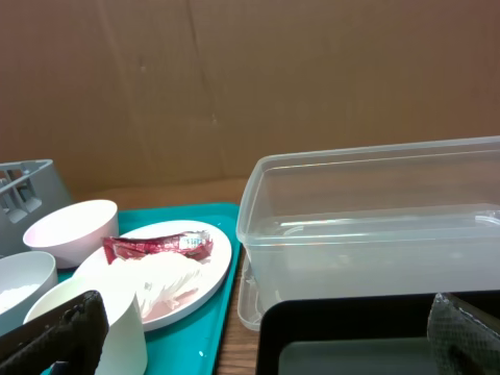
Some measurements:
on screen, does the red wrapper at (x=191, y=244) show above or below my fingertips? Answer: Above.
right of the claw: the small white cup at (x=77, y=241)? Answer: No.
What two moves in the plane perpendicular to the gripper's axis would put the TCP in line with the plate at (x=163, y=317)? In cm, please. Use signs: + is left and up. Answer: [9.9, -17.6]
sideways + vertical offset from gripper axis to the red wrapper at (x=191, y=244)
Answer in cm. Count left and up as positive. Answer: [9.6, -17.3]
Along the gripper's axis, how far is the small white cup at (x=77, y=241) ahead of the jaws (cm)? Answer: 27.7
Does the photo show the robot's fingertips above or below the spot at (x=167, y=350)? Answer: Above.
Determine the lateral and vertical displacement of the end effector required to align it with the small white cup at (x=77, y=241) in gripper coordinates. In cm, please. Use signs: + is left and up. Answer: [23.5, -16.4]
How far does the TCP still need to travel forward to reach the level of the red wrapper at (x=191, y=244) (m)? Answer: 0.286
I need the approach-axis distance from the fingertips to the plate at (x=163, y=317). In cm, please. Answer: 16.8
